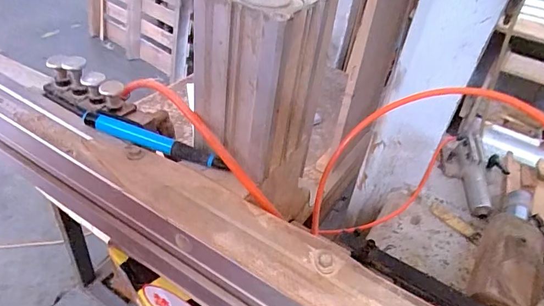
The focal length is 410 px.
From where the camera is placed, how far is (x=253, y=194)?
0.926 feet

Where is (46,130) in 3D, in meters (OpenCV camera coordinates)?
(-0.176, -0.018, 0.320)

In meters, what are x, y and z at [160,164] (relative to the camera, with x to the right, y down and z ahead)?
(-0.081, 0.009, 0.294)

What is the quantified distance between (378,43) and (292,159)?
0.919m

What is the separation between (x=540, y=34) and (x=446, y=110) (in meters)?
1.939

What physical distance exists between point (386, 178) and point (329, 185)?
22.5 centimetres

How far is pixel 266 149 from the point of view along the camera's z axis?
0.926 feet

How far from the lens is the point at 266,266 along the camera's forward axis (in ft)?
0.798

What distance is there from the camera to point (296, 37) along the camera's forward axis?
0.256 m

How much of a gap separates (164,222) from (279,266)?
0.086 metres

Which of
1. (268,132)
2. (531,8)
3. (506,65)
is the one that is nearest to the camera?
(268,132)

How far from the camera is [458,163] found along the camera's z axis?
87.4cm

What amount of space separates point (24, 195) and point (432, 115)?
1.594 m

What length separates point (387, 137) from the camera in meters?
0.817

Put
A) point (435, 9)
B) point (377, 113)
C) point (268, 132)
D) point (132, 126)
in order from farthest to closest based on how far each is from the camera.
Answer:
1. point (435, 9)
2. point (377, 113)
3. point (132, 126)
4. point (268, 132)

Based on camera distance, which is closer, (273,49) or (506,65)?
(273,49)

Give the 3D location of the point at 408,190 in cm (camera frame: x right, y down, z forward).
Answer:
(28.1, 7.7, 84.6)

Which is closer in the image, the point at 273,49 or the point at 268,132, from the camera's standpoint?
the point at 273,49

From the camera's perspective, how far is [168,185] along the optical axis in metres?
0.282

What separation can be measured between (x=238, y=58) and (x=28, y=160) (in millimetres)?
225

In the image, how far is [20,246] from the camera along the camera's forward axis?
1.503 meters

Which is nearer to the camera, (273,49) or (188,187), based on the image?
(273,49)

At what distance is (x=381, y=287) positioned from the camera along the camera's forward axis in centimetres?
23.7
